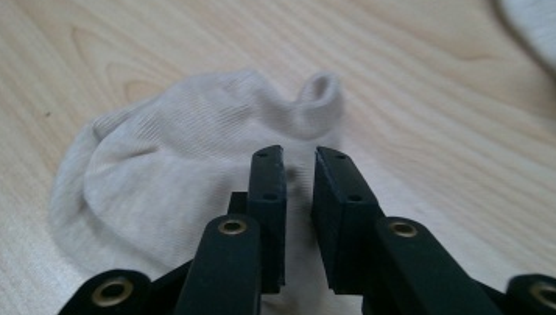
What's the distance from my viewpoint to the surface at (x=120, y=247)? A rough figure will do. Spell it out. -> ten centimetres
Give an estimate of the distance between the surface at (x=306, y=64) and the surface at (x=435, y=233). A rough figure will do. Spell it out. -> nine centimetres
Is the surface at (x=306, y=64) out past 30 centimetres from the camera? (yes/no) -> no
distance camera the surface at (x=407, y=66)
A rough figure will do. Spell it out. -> sixteen centimetres
